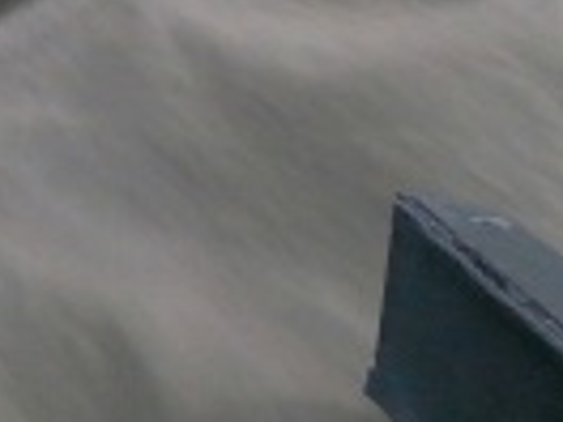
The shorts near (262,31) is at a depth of 15.9 cm.
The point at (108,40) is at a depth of 15.6 cm.
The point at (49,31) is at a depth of 15.7 cm.
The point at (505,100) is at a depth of 15.5 cm.
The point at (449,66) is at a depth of 15.8 cm.
